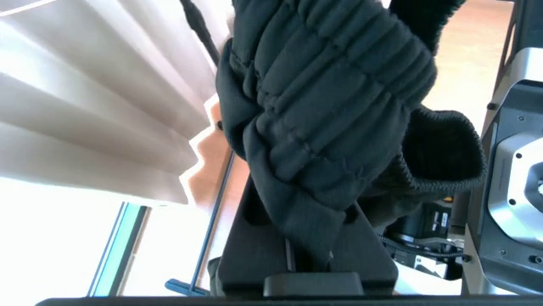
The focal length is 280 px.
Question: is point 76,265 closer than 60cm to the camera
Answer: nope

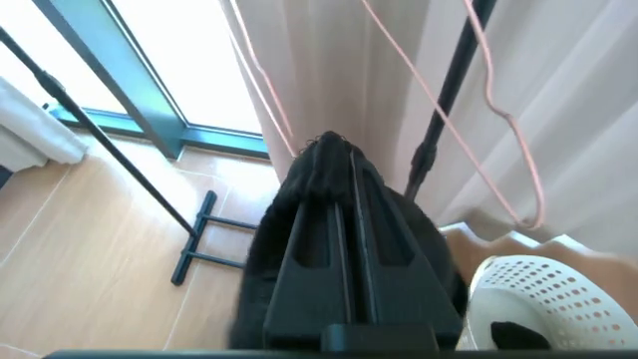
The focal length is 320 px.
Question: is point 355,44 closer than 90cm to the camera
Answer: yep

